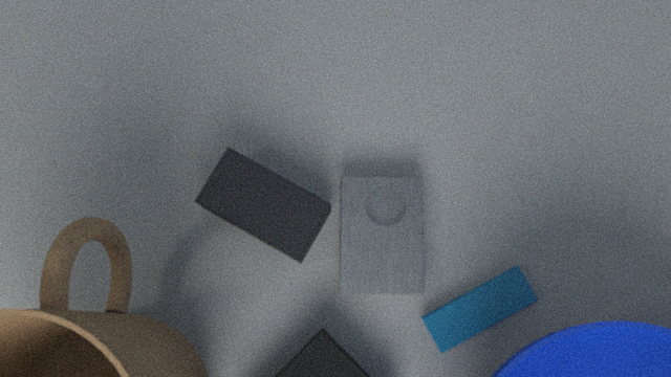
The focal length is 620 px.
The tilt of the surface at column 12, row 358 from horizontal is 88°.
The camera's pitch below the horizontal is 79°.
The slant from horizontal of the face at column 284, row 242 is 1°.
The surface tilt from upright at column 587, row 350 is 30°.
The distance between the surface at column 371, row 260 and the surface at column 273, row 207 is 2 inches.
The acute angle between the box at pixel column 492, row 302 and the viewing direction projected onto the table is 62°.
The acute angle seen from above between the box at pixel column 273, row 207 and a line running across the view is 29°.
